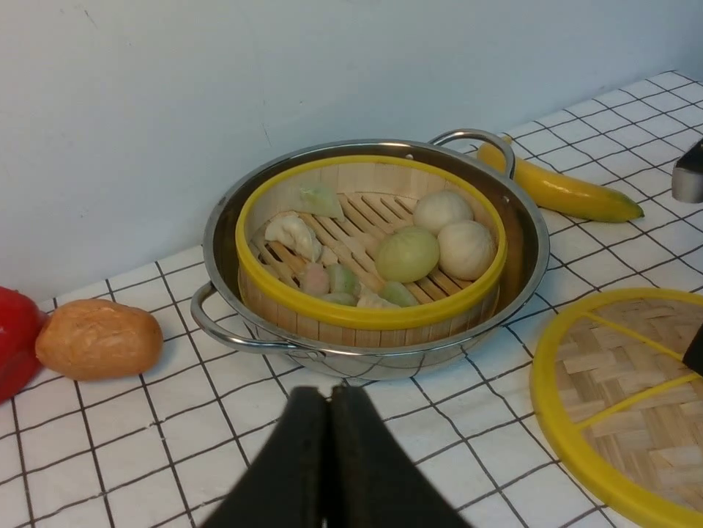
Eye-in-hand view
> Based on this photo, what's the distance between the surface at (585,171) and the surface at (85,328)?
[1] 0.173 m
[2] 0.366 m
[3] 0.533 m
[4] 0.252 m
[3] 0.533 m
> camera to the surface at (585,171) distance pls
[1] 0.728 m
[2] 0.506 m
[1] 0.728 m
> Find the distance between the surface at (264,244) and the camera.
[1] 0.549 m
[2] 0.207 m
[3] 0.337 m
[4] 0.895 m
[1] 0.549 m
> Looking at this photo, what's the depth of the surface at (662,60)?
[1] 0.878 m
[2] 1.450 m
[1] 0.878 m
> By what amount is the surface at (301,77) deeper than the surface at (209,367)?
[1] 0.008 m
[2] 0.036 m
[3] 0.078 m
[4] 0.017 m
[3] 0.078 m
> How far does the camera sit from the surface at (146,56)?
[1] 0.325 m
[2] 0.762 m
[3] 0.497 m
[3] 0.497 m
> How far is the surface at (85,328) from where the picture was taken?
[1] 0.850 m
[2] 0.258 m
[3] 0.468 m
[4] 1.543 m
[3] 0.468 m
